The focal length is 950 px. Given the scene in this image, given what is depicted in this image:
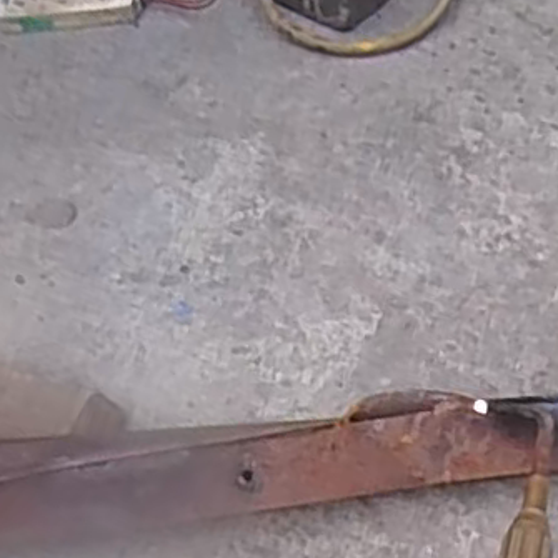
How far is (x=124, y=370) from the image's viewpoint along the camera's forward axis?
0.72 m

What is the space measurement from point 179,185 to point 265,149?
0.08 metres

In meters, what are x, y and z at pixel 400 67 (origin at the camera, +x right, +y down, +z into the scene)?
(0.115, -0.199, 0.897)

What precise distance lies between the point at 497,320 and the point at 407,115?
0.23 m

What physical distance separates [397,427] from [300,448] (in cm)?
6.4

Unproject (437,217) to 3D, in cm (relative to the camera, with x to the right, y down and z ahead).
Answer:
(13.2, -5.1, 79.2)

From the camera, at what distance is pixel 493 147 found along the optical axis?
0.83m

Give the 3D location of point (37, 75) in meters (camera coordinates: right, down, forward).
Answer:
(-0.231, -0.195, 0.925)

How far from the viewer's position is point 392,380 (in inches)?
27.70

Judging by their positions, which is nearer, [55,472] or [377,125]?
[55,472]

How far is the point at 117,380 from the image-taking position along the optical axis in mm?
719

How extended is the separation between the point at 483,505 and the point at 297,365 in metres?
0.17

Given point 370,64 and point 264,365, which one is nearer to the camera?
point 264,365

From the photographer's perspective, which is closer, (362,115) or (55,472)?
(55,472)

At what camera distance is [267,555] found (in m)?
0.63

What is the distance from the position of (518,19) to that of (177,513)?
0.59 meters

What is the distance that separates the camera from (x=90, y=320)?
75.2 cm

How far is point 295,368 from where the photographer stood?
28.18 inches

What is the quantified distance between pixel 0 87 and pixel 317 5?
1.021 ft

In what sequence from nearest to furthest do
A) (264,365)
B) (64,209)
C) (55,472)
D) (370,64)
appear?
(55,472) → (264,365) → (64,209) → (370,64)

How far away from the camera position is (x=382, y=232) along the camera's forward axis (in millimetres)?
787

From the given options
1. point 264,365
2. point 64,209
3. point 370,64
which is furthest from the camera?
point 370,64

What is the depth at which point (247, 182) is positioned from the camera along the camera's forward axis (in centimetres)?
82.8
